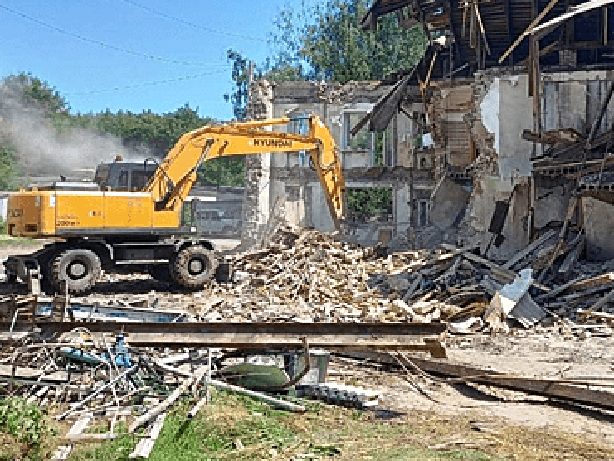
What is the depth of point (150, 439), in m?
5.717
